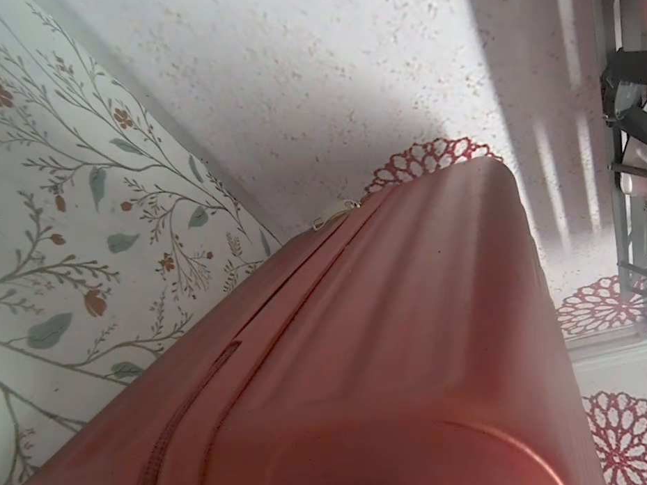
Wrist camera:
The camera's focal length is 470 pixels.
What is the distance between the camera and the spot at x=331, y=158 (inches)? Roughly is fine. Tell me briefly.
Approximately 19 inches.
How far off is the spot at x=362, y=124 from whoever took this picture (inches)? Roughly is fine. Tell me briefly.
Looks like 18 inches.
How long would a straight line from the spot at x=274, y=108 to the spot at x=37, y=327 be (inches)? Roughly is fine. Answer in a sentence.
That's roughly 11 inches.
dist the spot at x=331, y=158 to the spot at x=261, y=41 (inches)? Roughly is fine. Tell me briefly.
roughly 5 inches
